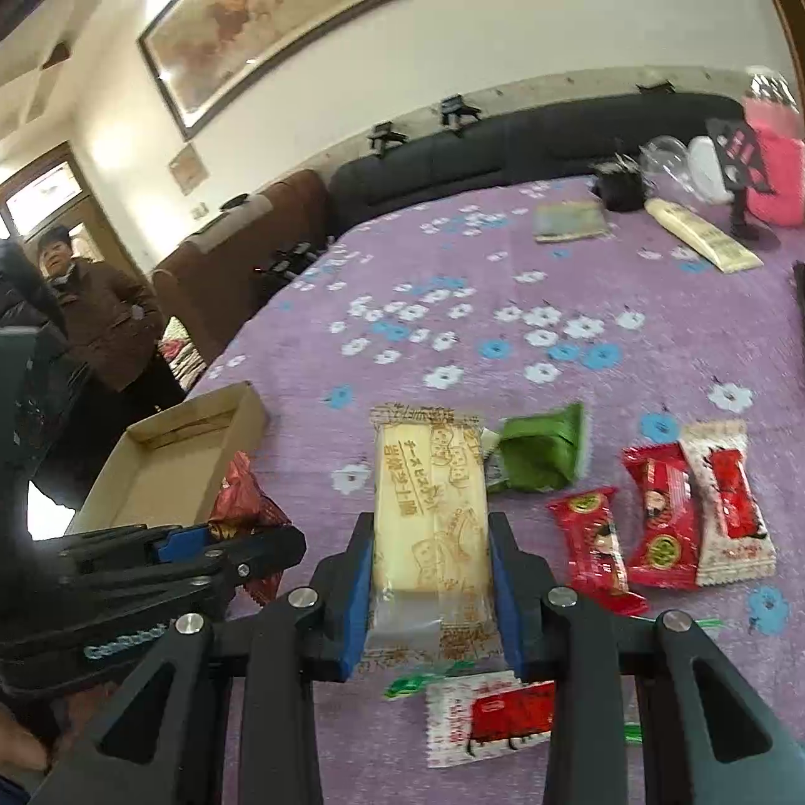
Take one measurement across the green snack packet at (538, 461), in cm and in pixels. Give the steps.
Real span ~ 3.6 cm
Edge pixels: (534, 415), (541, 492)
Apparent span = sqrt((541 - 534)**2 + (492 - 415)**2) = 77 px
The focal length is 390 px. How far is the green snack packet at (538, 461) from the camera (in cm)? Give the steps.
Distance from the camera = focal length * real span / apparent span = 390 * 3.6 / 77 = 18.2 cm
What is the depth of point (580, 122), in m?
0.97
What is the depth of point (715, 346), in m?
0.19
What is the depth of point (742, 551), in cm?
11.0
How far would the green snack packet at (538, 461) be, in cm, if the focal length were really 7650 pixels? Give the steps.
Distance from the camera = focal length * real span / apparent span = 7650 * 3.6 / 77 = 357.7 cm
